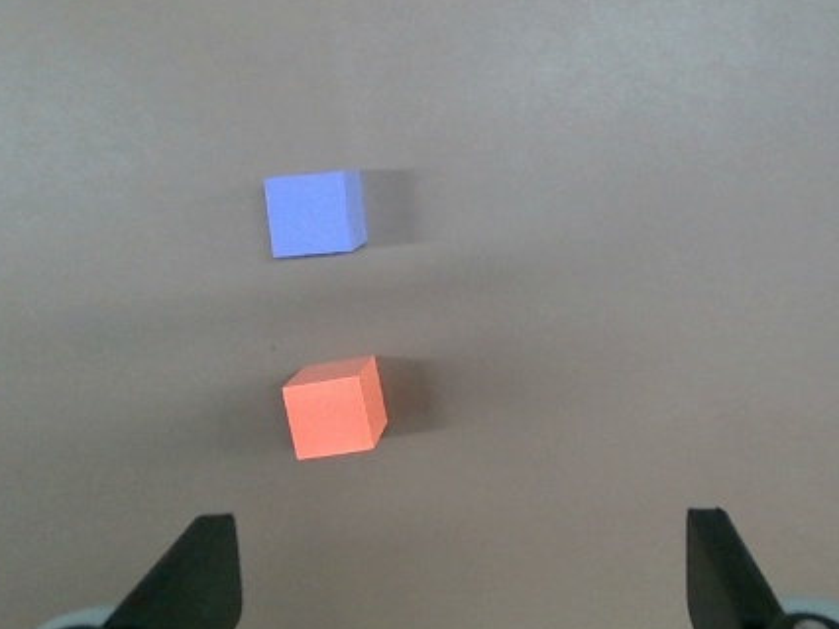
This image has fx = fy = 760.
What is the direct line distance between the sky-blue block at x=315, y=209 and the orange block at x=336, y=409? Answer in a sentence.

Measured point to point, the sky-blue block at x=315, y=209 and the orange block at x=336, y=409 are 157 mm apart.

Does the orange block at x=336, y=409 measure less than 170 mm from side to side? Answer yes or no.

yes

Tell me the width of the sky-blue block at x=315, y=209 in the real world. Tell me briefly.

The sky-blue block at x=315, y=209 is roughly 72 mm across.

